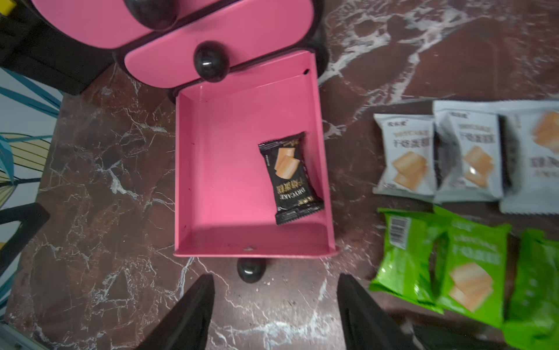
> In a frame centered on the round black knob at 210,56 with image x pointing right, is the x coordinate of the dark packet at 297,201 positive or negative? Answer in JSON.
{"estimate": "positive"}
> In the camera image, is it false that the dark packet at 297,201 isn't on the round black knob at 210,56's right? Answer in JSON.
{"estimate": "yes"}
